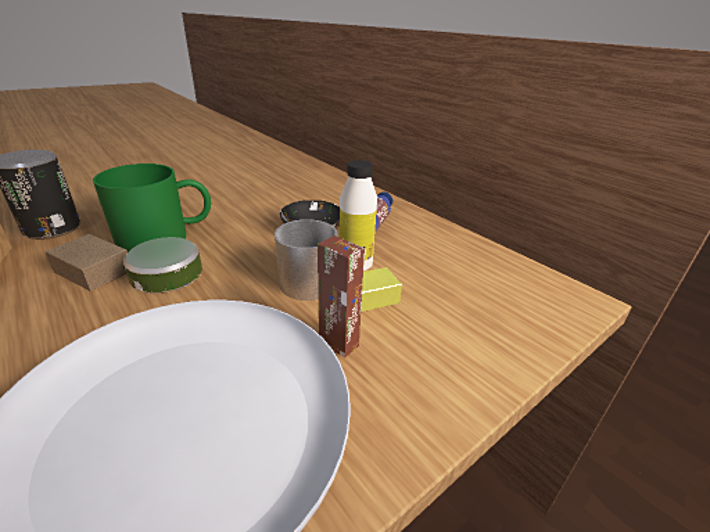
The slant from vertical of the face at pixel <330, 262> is 0°.
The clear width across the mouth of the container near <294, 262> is 0.07 m.
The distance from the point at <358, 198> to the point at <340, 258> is 0.16 m.
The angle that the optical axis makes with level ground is 32°.
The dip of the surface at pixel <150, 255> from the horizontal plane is 0°.
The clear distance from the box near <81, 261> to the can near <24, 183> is 0.09 m.
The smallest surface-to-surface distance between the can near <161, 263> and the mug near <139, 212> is 0.02 m.
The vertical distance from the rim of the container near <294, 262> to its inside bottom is 0.06 m.
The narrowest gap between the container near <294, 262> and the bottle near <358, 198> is 0.02 m.
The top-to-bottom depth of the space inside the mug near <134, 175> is 0.09 m.
